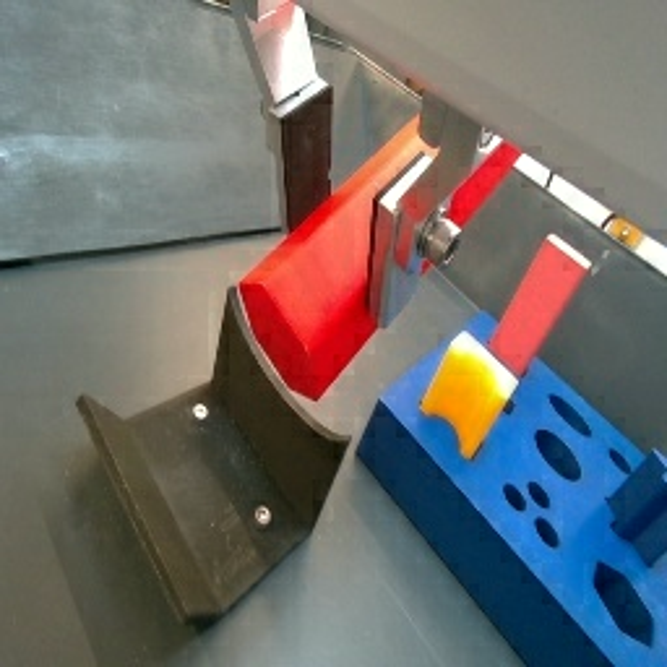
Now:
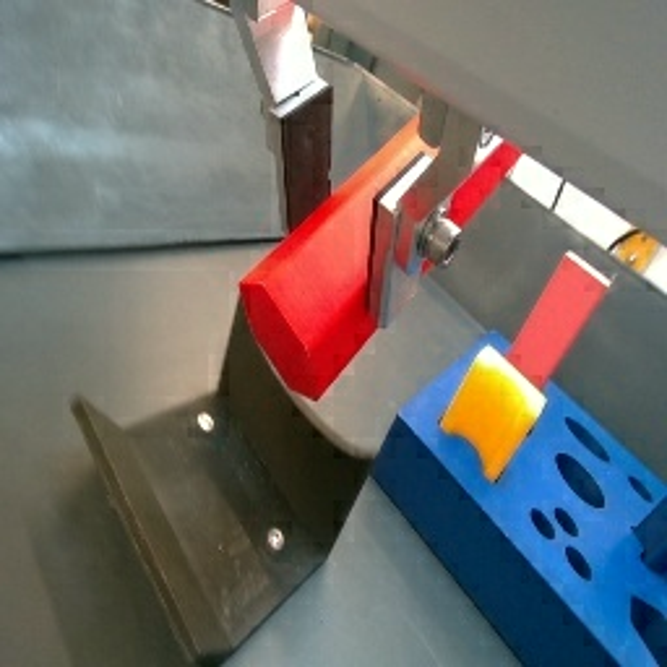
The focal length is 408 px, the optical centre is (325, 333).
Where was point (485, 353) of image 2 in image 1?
[461, 337]
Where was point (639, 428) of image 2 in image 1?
[629, 402]
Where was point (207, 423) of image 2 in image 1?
[201, 412]
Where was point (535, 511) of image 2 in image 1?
[508, 486]
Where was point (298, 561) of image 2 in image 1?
[283, 535]
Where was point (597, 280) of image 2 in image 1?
[576, 260]
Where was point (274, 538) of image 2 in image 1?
[262, 514]
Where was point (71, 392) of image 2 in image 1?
[75, 387]
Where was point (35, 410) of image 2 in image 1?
[46, 405]
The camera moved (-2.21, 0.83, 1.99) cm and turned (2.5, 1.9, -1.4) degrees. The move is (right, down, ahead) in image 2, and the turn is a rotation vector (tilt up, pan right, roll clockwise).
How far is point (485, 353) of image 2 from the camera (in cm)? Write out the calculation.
In image 1: (461, 337)
Lens distortion: small
Without the rotation = (461, 337) rotated by (-2.5, -1.9, 1.4) degrees = (446, 358)
Disparity in x = 446 - 485 = -39 px
Pixels from centre = 446 - 325 = 121 px
Depth = (focal length · move right - pixels from centre · move ahead) / disparity = (408 · (-2.21) - 121 · 1.99) / (-39) = (-901.68 - 240.79) / (-39) = -1142.47 / (-39) = 29.3 cm
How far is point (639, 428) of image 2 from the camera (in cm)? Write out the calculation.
In image 1: (629, 402)
Lens distortion: small, but non-square pixels can throw off triangulation
Depth ≈ 48.6 cm
